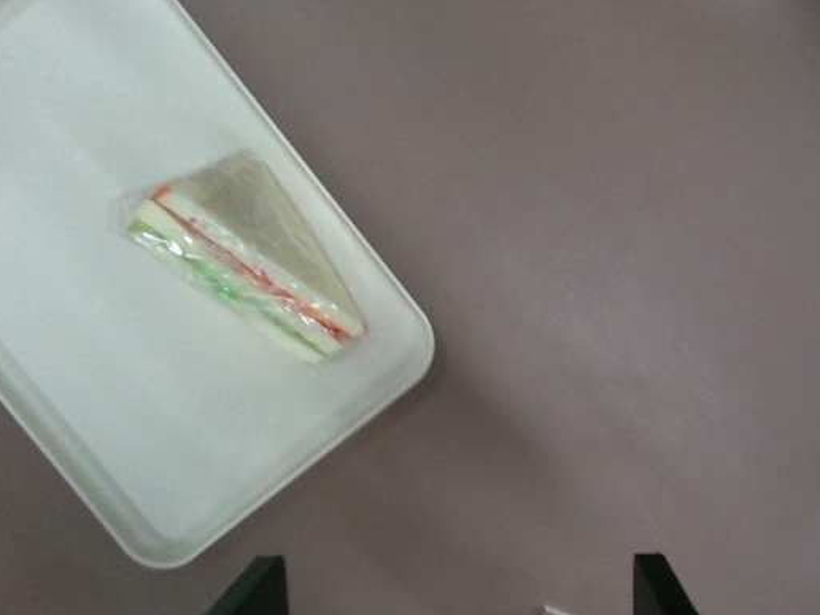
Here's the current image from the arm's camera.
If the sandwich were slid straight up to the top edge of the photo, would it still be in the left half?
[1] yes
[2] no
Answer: 1
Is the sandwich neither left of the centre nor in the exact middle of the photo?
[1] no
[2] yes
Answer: 1
